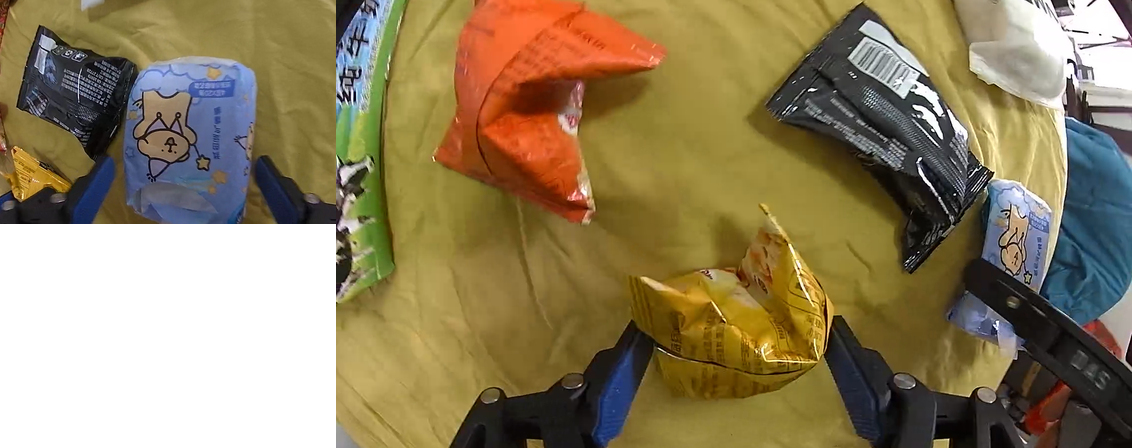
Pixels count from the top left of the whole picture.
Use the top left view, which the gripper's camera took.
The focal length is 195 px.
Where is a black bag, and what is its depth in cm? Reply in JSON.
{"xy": [74, 91], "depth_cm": 12.3}
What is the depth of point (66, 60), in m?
0.124
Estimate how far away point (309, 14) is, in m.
0.101
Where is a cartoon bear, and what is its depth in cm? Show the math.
Location: (190, 129)
Endpoints: (154, 90), (176, 163)
Span in the image = √((176 - 154)² + (163 - 90)²) = 76 px
True span ≈ 4.0 cm
Depth = focal length · true span / span in the image = 195 · 4.0 / 76 = 10.3 cm
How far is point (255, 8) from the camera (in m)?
0.107
